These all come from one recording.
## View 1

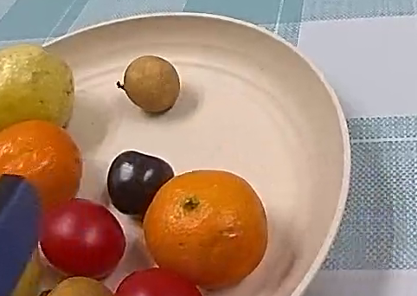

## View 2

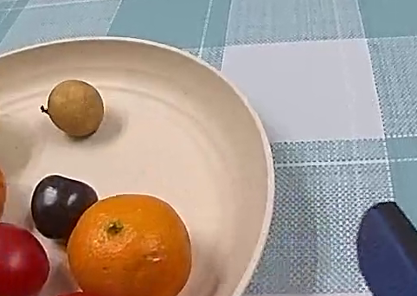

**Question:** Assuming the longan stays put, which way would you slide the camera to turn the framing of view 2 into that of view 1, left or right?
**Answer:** Left

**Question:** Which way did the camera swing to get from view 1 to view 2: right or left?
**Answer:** Right

